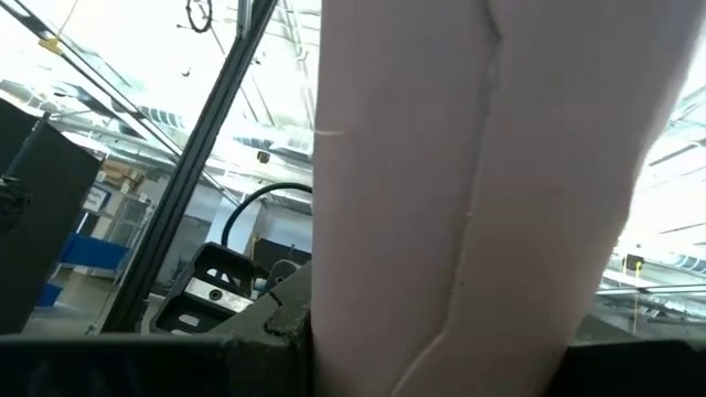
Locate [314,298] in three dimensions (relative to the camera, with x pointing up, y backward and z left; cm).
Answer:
(-1.7, -6.3, 0.7)

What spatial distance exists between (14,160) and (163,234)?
5.986 ft

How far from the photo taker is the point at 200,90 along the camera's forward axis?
3292mm

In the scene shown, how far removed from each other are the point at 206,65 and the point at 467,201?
11.272 ft

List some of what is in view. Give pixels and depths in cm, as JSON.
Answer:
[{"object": "box", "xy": [463, 221], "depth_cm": 5.2}]

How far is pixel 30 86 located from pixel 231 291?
476.8 centimetres

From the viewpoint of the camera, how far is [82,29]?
274.7 centimetres

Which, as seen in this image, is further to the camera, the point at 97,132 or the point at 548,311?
the point at 97,132

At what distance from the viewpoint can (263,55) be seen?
293.6cm

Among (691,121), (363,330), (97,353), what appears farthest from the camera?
(691,121)

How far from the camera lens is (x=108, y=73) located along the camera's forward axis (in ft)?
10.457

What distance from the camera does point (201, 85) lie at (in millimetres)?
3239

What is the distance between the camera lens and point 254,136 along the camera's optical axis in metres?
3.594

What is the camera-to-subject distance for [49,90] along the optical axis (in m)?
3.504

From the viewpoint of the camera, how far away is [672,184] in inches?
124.47

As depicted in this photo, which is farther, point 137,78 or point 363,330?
point 137,78

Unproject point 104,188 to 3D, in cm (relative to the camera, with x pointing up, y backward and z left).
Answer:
(12.3, -354.3, 253.0)

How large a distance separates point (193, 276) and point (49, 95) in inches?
181.48
